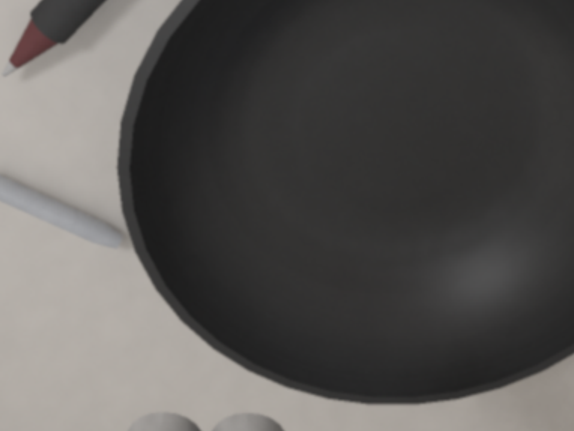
Looking at this photo, what's the depth of the spot at <244, 286>? 10.0 in
what is distance of the plug near <39, 206> to the camera 10.1 in
What's the range from the camera to the spot at <272, 89>? 9.4 in
Can you tell how far the spot at <170, 8> is from the camera? 9.1 in
What's the distance from my viewpoint to the bowl near <413, 144>? 9.8 in
